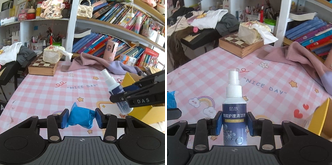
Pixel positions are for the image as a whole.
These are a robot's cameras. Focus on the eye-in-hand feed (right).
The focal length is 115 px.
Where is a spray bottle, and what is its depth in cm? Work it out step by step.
Pixel: (234, 117)
Endpoints: (222, 107), (246, 106)
Size in pixels = √((246 - 222)² + (107 - 106)²) = 24 px
Physical size ≈ 2.7 cm
Depth = focal length × physical size / size in pixels = 115 × 2.7 / 24 = 12.9 cm
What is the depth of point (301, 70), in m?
0.43
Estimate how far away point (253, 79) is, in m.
0.40
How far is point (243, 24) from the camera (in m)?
0.43
